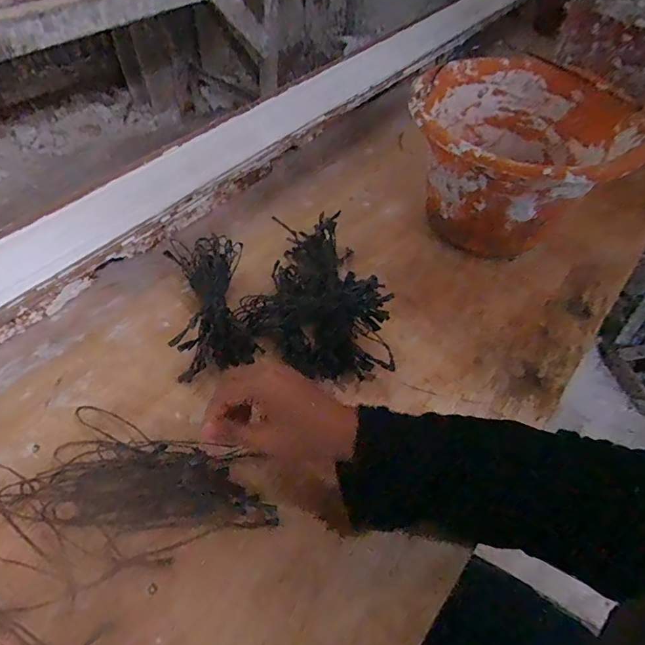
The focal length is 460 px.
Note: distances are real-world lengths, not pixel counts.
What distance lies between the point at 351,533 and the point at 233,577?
99 mm

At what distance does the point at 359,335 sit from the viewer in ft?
1.545

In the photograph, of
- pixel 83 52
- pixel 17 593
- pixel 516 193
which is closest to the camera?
pixel 17 593

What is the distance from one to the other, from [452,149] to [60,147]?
7.121 ft

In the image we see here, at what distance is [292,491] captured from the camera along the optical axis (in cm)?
39.3

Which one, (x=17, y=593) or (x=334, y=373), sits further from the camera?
(x=334, y=373)

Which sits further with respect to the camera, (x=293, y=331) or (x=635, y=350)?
(x=635, y=350)

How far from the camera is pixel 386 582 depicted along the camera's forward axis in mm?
372

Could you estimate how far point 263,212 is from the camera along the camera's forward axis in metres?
0.628

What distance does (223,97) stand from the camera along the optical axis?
7.306 ft

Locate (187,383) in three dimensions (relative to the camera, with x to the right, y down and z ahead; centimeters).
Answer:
(-13.4, 6.0, 45.1)

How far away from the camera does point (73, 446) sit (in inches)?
15.97

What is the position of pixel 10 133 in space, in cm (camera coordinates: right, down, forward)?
(-145.2, -87.9, 200.6)

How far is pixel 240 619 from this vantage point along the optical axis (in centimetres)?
34.5

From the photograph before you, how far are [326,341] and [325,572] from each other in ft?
0.670

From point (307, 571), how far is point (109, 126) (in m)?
2.469

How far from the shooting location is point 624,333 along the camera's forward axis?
1.386 meters

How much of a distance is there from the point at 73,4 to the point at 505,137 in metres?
1.161

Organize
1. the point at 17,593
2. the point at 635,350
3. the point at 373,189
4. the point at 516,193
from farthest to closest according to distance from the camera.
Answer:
the point at 635,350 > the point at 373,189 > the point at 516,193 > the point at 17,593

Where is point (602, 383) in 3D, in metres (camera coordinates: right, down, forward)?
(0.819, 0.176, 1.405)

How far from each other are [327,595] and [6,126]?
2.471 metres

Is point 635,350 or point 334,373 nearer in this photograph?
point 334,373

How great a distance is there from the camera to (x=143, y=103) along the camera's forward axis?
222.8cm
